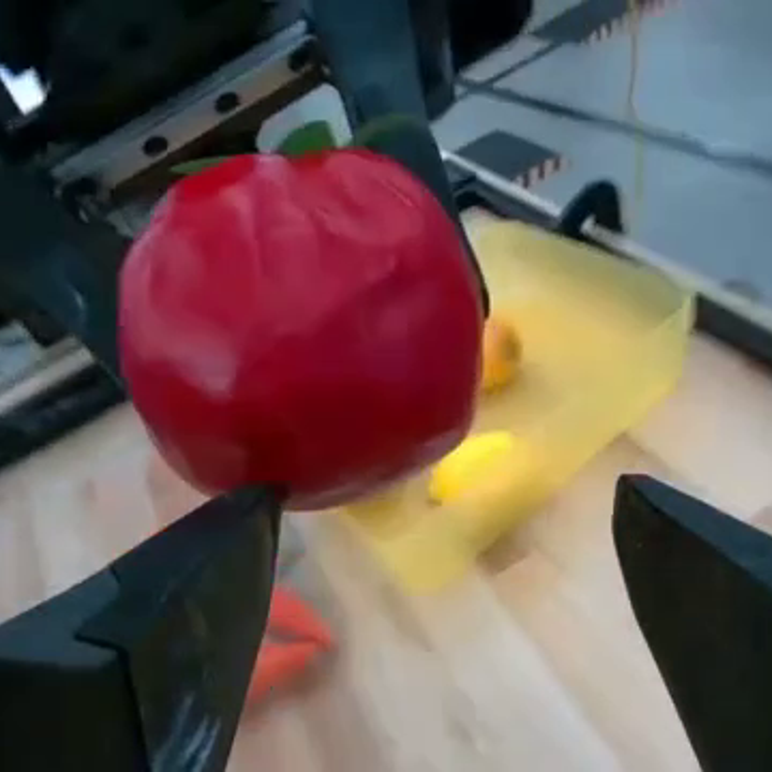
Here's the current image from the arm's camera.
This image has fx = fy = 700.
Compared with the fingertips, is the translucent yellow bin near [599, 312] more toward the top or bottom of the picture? top
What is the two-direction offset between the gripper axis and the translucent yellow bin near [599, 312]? right: 151mm, then down: 73mm
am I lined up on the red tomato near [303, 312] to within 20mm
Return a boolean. false
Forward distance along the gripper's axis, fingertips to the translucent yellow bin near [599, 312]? 414mm
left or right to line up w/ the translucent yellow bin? right
